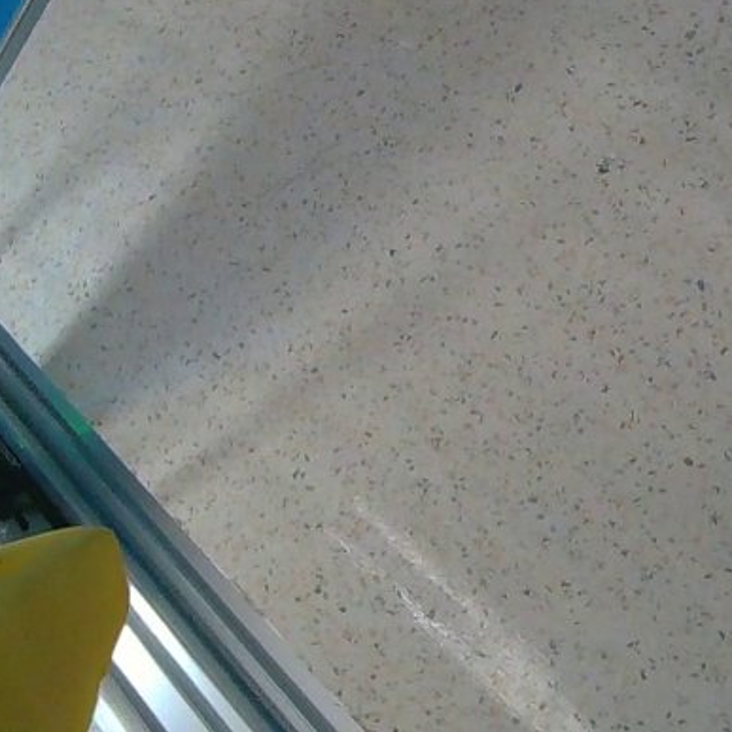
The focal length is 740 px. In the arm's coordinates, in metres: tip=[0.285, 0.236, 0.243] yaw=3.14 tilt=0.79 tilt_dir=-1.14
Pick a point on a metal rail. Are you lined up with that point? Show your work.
Metal rail: pixel (97, 488)
Spot straight below the gripper: (708, 498)
Error right in the picture ≈ -0.350 m
Error up in the picture ≈ 0.002 m
Picture right, in the arm's axes = (cos(yaw), sin(yaw)) = (cos(3.14), sin(3.14)) = (-1.000, 0.002)
Picture up, in the arm's axes = (-sin(yaw), cos(yaw)) = (-0.002, -1.000)
Move = error right × picture right + error up × picture up = -0.350 × (-1.000, 0.002) + 0.002 × (-0.002, -1.000) = (0.350, -0.003) m
Target = tip + move = (0.285, 0.236) + (0.350, -0.003) = (0.635, 0.233) m
Length of the move = √(0.350² + (-0.003)²) = 0.350 m
Lined up (within 0.02 m)? 0.350 ≥ 0.02, so no
